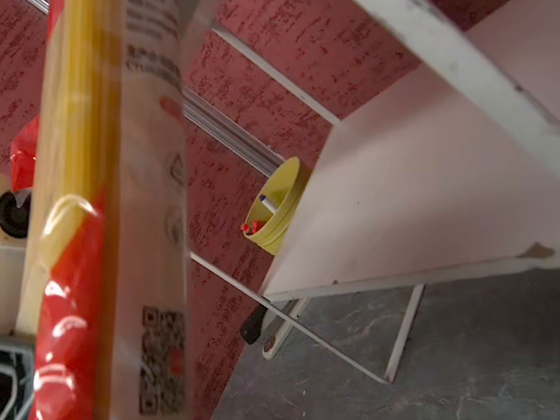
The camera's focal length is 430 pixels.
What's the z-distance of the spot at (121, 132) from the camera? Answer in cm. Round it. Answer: 9 centimeters
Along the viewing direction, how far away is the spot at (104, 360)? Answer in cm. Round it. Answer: 8 centimeters
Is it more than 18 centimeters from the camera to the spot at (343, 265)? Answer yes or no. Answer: yes
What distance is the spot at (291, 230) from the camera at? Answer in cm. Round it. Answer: 43 centimeters
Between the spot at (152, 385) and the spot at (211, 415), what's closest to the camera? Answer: the spot at (152, 385)
